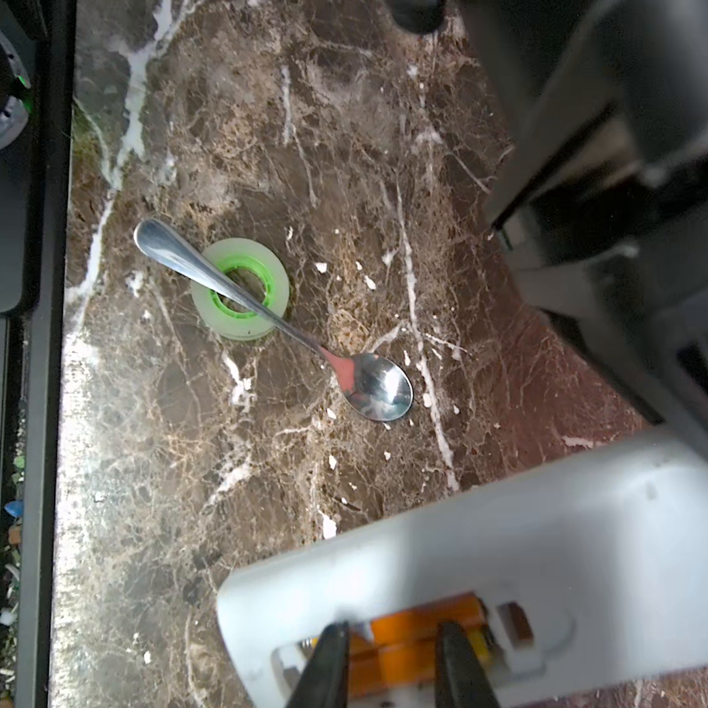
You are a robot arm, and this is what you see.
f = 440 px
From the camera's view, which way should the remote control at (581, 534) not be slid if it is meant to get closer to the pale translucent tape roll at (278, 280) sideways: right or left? right
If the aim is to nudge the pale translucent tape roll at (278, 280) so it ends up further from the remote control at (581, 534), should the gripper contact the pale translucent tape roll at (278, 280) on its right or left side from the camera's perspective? right
